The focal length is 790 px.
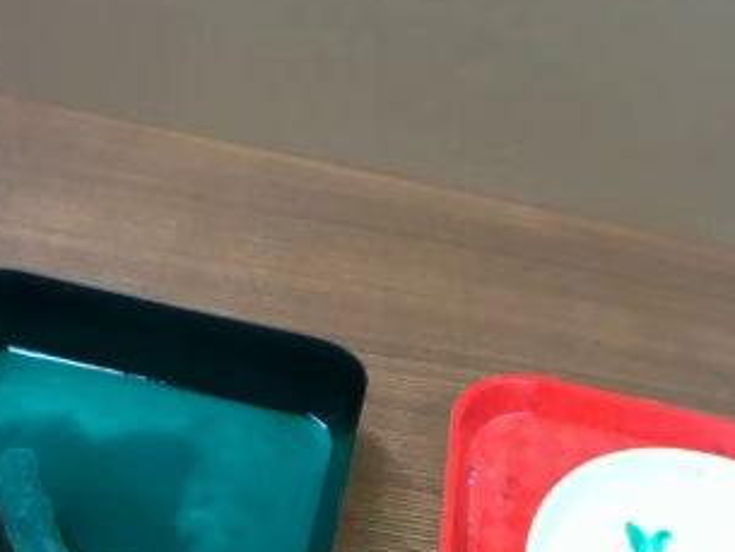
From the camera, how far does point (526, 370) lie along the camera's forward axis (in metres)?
0.429

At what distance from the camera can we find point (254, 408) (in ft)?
1.176

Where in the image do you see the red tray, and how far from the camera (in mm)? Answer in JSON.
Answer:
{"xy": [485, 533], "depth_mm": 319}

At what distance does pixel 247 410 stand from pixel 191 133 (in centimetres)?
32.8

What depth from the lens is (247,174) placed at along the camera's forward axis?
1.902 ft

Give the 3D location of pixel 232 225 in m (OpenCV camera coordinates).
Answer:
(-0.086, -0.033, 0.507)

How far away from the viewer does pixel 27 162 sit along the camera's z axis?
53.3 cm

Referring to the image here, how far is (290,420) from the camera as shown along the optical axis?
356 millimetres

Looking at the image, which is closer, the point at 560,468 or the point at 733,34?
the point at 560,468

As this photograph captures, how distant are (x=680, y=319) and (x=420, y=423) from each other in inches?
9.00

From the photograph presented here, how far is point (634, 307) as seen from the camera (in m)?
0.510

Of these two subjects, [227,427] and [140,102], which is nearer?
[227,427]

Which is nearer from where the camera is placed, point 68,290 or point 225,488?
point 225,488

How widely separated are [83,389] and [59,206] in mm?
178

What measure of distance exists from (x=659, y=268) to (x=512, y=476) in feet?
0.917

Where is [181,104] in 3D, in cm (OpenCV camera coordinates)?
(-14.2, -13.2, 61.0)

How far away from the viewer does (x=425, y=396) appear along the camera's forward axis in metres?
0.392

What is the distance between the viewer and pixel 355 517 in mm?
319
